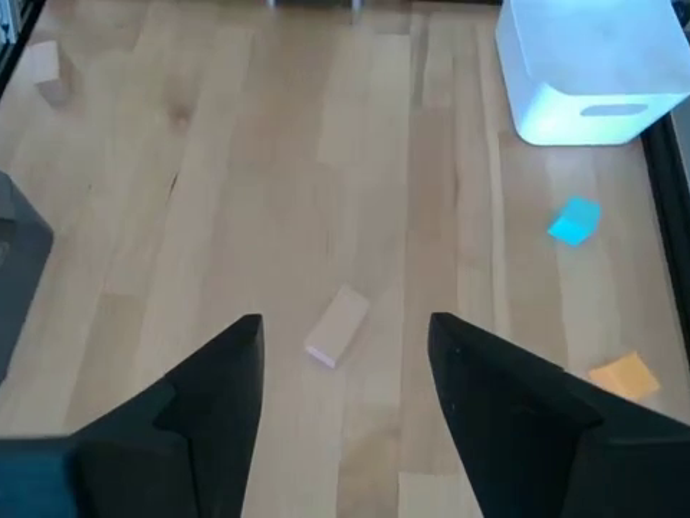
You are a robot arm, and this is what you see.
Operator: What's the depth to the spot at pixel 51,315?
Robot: Around 40.8 cm.
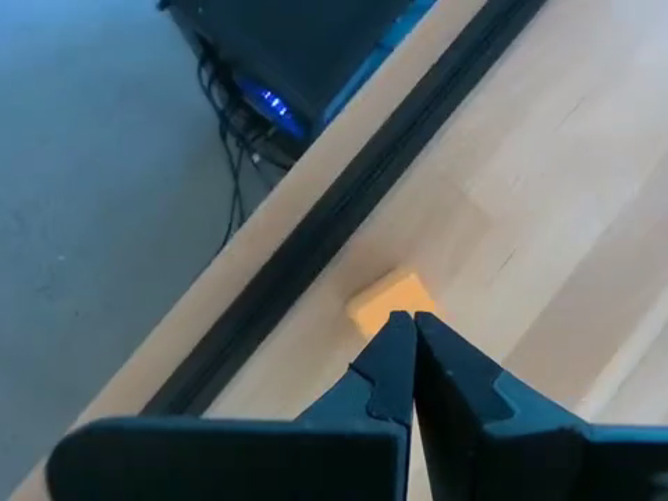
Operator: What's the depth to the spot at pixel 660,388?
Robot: Around 22.5 cm.
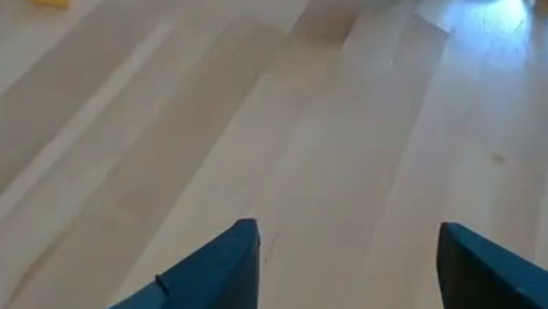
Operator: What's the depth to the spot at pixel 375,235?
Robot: Around 38.3 cm.
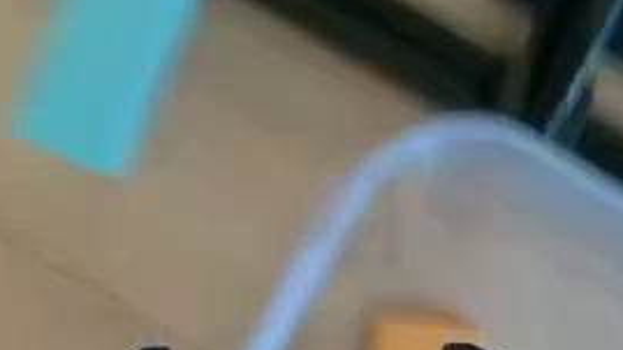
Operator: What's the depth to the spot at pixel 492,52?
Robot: Around 23.9 cm.
